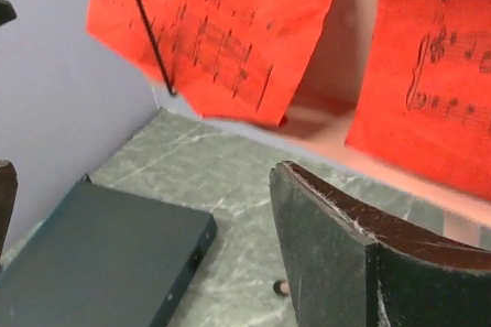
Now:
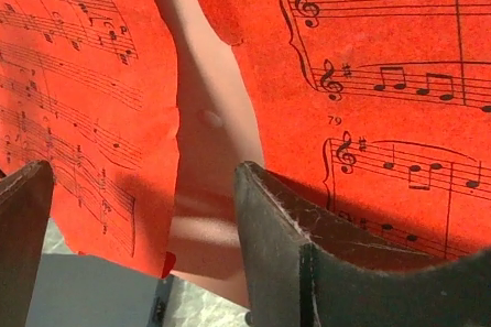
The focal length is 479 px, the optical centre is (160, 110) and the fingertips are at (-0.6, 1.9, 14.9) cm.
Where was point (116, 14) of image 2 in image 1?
out of view
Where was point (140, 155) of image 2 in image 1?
[288, 28]
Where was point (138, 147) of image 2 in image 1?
[289, 21]
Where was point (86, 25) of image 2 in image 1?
out of view
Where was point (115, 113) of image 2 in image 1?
[274, 3]
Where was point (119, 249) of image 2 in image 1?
[244, 107]
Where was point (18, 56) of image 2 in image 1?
out of view
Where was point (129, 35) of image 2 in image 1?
out of view
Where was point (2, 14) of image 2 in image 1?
out of view
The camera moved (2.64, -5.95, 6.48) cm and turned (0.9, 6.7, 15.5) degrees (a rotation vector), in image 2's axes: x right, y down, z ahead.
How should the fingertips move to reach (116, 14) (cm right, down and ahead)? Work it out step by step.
In image 1: out of view, so can't triangulate
Estimated depth ≈ 13.2 cm
Right of the camera = (x - centre x) · depth / focal length = (116 - 160) · 13.2 / 479 = -1.2 cm
Down from the camera = (y - centre y) · depth / focal length = (14 - 110) · 13.2 / 479 = -2.6 cm
Offset = (right, down, depth) - fingertips = (-1.2, -2.6, 13.2) - (-0.6, 1.9, 14.9) = (-0.6, -4.5, -1.7) cm
Is that point where the fingertips would close? no
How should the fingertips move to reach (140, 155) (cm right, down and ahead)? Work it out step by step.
In image 1: (288, 28)
Lens distortion: small
Without the rotation = (288, 28) rotated by (-0.9, -6.7, -15.5) degrees = (205, 14)
Disparity in y = 14 - 155 = -141 px
Pixels from centre = 14 - 110 = -96 px
Depth = (focal length · move down - pixels from centre · move ahead) / disparity = (479 · (-5.95) - (-96) · 6.48) / (-141) = (-2850.05 - (-622.08)) / (-141) = -2227.97 / (-141) = 15.8 cm
Right of the camera = (x - centre x) · depth / focal length = (140 - 160) · 15.8 / 479 = -0.7 cm
Down from the camera = (y - centre y) · depth / focal length = (155 - 110) · 15.8 / 479 = 1.5 cm
Offset = (right, down, depth) - fingertips = (-0.7, 1.5, 15.8) - (-0.6, 1.9, 14.9) = (-0.1, -0.4, 0.9) cm
Is that point where the fingertips would close? maybe
